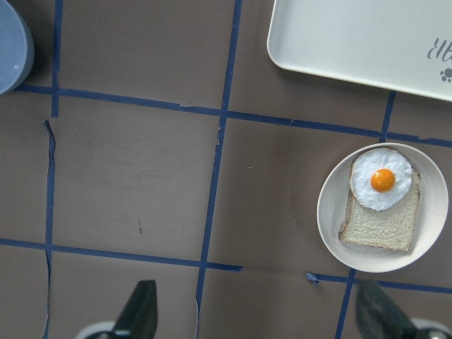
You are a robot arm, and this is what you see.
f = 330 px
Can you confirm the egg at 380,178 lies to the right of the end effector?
yes
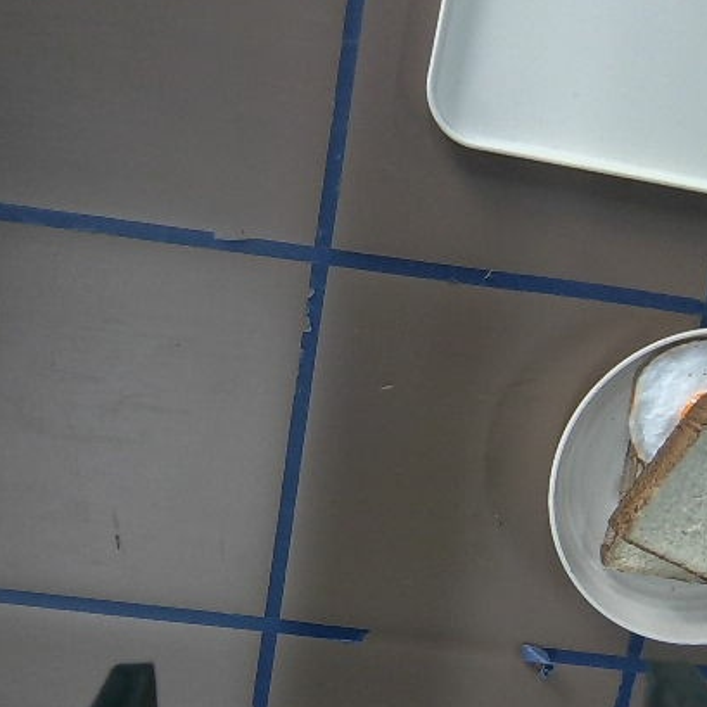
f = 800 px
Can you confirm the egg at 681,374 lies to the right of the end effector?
yes
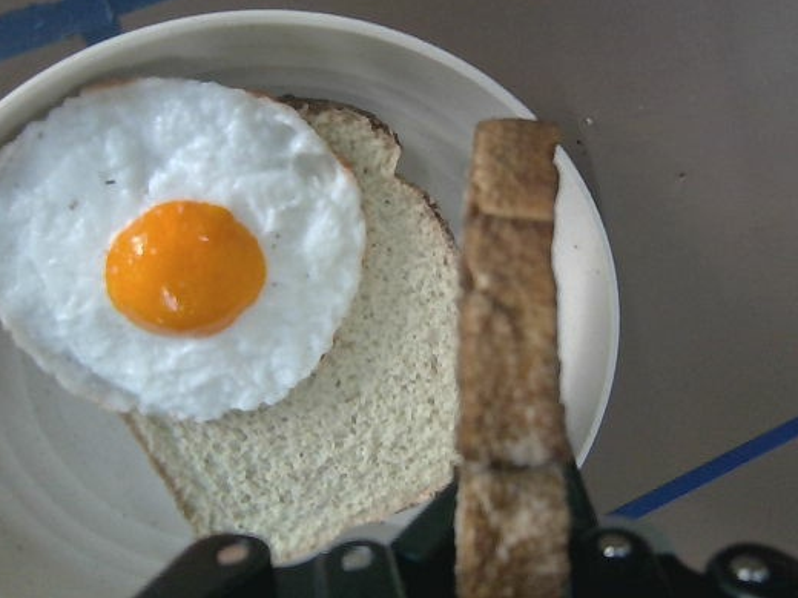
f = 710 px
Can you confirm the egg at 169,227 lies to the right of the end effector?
no
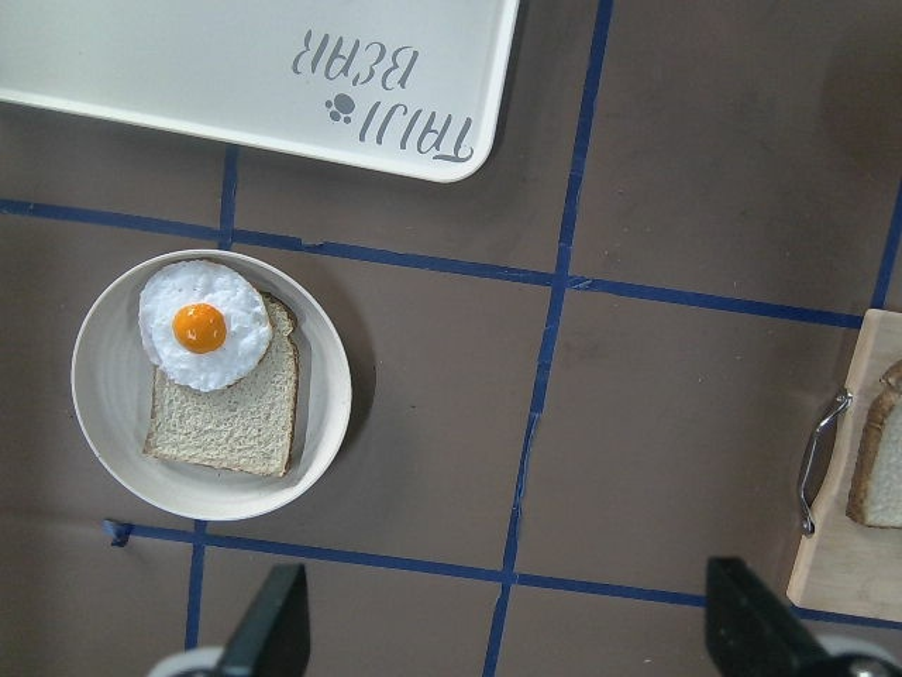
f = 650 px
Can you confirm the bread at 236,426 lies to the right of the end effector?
no
